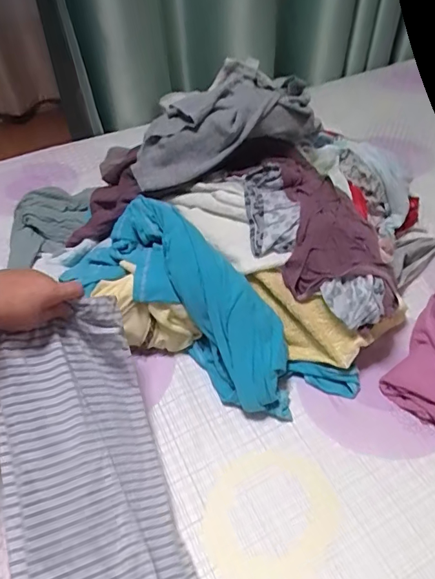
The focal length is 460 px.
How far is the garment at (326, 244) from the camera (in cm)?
72.7
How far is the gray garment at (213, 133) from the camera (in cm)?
78.2
